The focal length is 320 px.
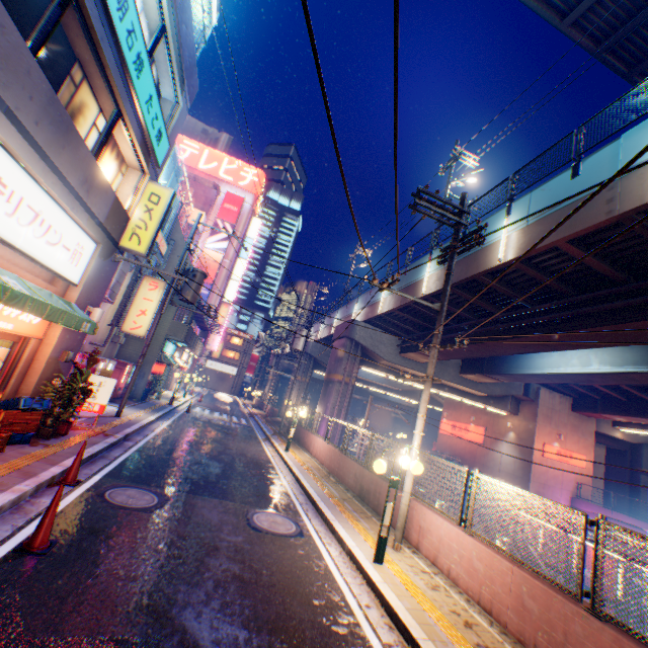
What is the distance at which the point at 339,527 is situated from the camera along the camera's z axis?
26.5ft

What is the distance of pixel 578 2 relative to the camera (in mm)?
16156

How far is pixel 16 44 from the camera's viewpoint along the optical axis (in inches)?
191

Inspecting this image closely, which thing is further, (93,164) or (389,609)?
(93,164)

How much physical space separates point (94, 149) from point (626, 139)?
14.2 metres

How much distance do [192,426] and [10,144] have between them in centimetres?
1494

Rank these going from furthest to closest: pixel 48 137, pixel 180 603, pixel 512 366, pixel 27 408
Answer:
pixel 512 366, pixel 27 408, pixel 48 137, pixel 180 603

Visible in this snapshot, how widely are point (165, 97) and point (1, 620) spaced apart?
1380cm

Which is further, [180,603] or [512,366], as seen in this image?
[512,366]

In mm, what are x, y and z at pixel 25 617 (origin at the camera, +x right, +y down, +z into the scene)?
(-3182, 3128, 3457)

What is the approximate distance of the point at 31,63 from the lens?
205 inches

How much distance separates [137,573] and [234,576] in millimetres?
1442

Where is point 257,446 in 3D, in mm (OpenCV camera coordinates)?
(-3515, 6466, 17172)

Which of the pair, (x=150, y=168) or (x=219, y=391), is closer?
(x=150, y=168)

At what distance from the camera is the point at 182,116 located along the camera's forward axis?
464 inches

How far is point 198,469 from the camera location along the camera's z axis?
33.8 feet

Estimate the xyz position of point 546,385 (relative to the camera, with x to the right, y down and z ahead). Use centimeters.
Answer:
(1959, 540, 2856)

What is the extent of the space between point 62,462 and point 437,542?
8.65m

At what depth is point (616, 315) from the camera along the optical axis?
10.9m

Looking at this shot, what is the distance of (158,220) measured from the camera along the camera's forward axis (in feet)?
35.3

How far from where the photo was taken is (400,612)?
512cm

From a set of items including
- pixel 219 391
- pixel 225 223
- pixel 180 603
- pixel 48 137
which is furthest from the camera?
pixel 219 391

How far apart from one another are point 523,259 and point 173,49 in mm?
13175
